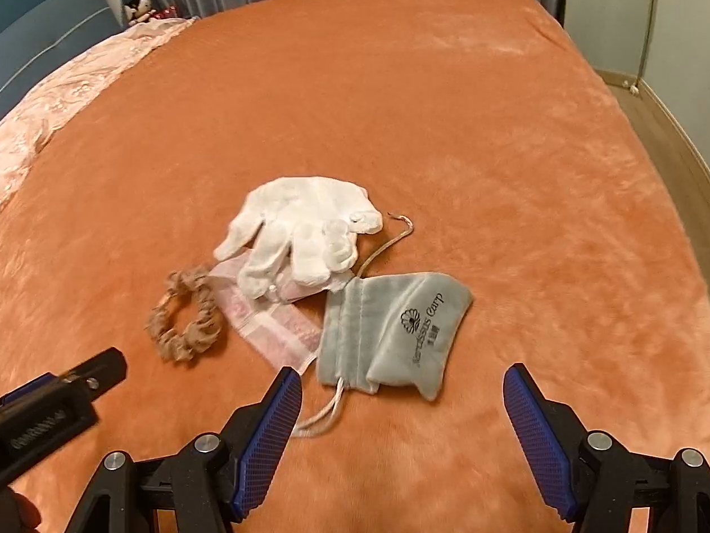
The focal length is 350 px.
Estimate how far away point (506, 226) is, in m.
0.244
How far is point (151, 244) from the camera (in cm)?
26.8
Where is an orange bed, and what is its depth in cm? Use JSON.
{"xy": [457, 103], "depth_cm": 34.1}
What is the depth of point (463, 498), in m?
0.153
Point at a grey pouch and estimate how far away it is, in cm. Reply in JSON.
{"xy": [396, 334], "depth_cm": 18.4}
